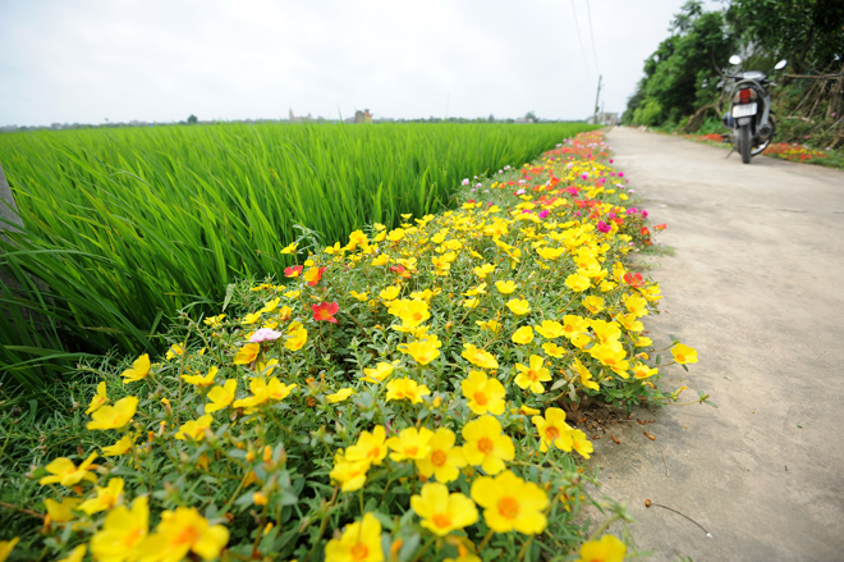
depth of the parked motorcycle at x=751, y=110
Answer:
440 cm.
depth of the surface at x=784, y=451
Answer:
115 cm.
depth of the surface at x=110, y=278
Answer:
137 cm.
depth of the surface at x=760, y=423
Answer:
122 cm.
depth of the surface at x=714, y=456
Answer:
115 cm.
How far are the parked motorcycle at x=751, y=110 and the surface at x=714, y=456 from each other?
Answer:
472 cm.
